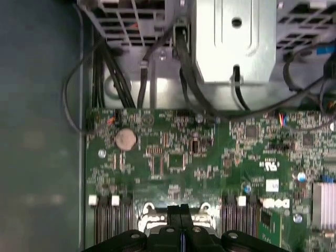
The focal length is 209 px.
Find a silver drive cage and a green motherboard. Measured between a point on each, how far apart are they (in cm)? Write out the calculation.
Silver drive cage: pixel (236, 41), depth ≈ 12.2 cm
Green motherboard: pixel (173, 152), depth ≈ 20.4 cm
Offset in the image plane ≈ 8.2 cm
Depth offset = 20.4 - 12.2 = 8.2 cm
Distance = sqrt(offset in the image plane^2 + depth offset^2) = sqrt(8.2^2 + 8.2^2) = 11.6 cm
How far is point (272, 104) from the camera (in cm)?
21.9
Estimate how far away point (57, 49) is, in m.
0.15
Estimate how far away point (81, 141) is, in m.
0.20
